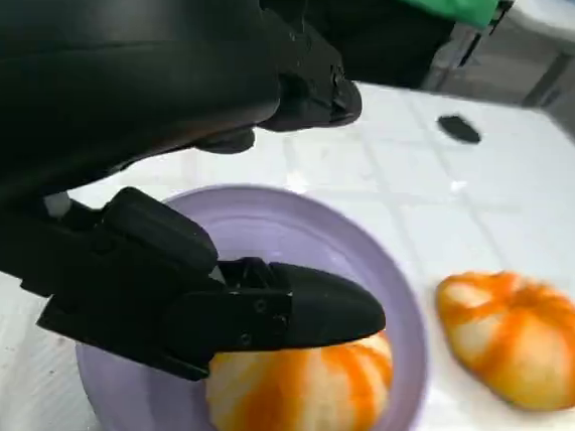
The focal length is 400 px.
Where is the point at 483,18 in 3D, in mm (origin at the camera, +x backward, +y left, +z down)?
(-665, -331, -333)

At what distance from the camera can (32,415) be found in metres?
0.188

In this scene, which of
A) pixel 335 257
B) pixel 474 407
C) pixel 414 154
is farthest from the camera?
pixel 414 154

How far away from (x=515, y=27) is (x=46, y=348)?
86.3 centimetres

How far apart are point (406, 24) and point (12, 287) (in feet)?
2.246

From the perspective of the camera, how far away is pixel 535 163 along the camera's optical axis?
0.476 meters

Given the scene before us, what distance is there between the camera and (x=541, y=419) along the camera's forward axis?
24.6 cm

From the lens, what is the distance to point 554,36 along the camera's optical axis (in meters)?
0.729

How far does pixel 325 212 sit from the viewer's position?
294mm

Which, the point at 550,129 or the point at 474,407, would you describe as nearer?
the point at 474,407

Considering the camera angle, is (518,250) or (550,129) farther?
(550,129)

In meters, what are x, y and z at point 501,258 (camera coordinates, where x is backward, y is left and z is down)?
(-0.344, -0.187, 0.038)

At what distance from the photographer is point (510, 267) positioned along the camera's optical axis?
338 millimetres

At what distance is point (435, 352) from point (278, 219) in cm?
14.1

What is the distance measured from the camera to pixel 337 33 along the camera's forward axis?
667 millimetres

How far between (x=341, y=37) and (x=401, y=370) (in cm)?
59.3

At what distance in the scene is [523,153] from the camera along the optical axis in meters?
0.486

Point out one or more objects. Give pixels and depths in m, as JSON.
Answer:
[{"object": "plate", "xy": [363, 248], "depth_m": 0.287}, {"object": "bread", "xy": [301, 399], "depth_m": 0.176}]
